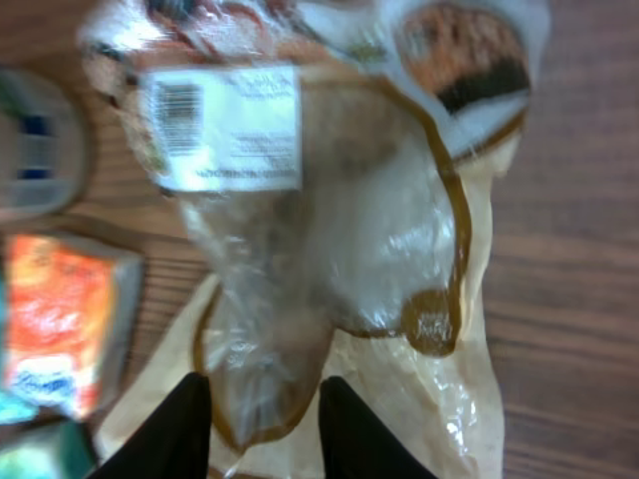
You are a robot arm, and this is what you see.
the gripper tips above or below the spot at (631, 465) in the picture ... above
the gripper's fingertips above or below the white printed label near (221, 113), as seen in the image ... below
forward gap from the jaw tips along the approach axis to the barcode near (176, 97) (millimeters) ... 69
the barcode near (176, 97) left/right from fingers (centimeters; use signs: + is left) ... 3
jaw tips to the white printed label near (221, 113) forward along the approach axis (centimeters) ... 7
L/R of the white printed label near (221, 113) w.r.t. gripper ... left
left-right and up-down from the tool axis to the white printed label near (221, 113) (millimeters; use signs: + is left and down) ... (15, -50)
